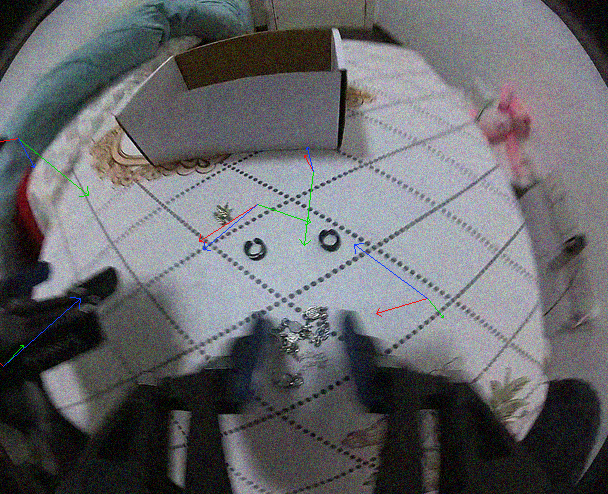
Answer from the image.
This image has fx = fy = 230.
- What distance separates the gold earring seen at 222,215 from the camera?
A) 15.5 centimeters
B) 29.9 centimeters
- A) 15.5 centimeters
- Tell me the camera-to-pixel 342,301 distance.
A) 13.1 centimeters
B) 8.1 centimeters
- A) 13.1 centimeters
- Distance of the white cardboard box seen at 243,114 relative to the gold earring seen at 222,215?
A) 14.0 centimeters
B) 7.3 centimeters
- B) 7.3 centimeters
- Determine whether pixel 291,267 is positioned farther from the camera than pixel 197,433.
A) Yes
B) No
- A) Yes
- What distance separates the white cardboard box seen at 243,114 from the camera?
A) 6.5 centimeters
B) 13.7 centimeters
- B) 13.7 centimeters
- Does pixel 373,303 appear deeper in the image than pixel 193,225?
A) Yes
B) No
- B) No
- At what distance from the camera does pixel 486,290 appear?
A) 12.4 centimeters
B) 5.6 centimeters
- A) 12.4 centimeters
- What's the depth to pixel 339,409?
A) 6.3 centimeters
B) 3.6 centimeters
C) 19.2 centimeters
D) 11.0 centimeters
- D) 11.0 centimeters
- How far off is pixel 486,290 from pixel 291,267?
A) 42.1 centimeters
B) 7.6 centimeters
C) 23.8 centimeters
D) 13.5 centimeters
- D) 13.5 centimeters
